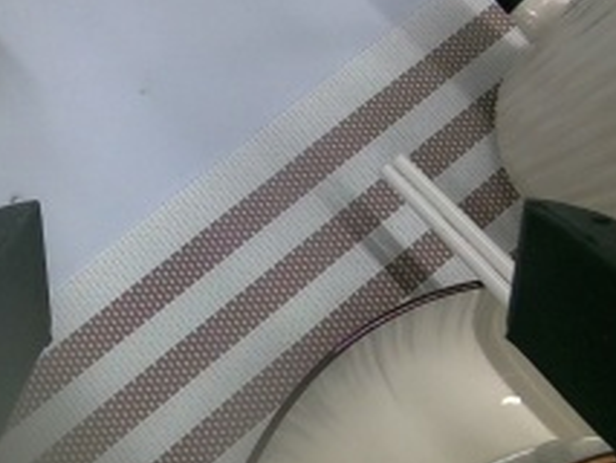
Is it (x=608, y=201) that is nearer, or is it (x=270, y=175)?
(x=608, y=201)

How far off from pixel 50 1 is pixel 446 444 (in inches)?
7.55

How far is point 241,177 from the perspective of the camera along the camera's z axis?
8.06 inches

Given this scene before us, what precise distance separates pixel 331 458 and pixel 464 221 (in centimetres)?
7.7

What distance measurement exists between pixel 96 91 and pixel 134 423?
108 millimetres

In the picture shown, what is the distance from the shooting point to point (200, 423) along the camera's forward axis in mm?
191

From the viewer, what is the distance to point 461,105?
0.730ft

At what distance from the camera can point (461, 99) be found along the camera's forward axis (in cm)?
22.3

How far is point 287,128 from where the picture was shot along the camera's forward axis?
0.21 metres

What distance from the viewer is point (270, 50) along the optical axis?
0.21m

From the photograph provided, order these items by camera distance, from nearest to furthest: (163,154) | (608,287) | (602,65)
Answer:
(608,287) → (602,65) → (163,154)

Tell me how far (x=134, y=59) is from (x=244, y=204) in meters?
0.06

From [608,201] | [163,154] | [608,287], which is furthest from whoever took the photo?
[163,154]

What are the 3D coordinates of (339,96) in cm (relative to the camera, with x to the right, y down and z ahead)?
(1.0, -4.6, 21.4)

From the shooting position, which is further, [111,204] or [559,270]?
[111,204]

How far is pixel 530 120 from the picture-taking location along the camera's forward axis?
7.70 inches

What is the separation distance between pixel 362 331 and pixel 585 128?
3.09 inches

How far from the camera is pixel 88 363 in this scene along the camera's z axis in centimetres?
18.8

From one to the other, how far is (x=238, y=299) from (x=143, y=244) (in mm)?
35

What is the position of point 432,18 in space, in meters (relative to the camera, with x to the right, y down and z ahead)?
(0.043, -0.075, 0.226)

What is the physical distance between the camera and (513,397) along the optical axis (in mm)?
200

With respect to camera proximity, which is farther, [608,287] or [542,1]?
[542,1]

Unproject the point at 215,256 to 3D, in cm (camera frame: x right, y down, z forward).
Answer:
(-3.0, 0.8, 19.9)
